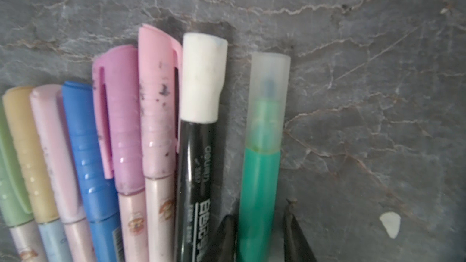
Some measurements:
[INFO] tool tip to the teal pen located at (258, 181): 2.8 cm
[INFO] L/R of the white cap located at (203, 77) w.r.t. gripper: Left
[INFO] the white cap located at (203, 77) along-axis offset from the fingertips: 1.3 cm
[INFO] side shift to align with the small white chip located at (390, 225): 6.1 cm right
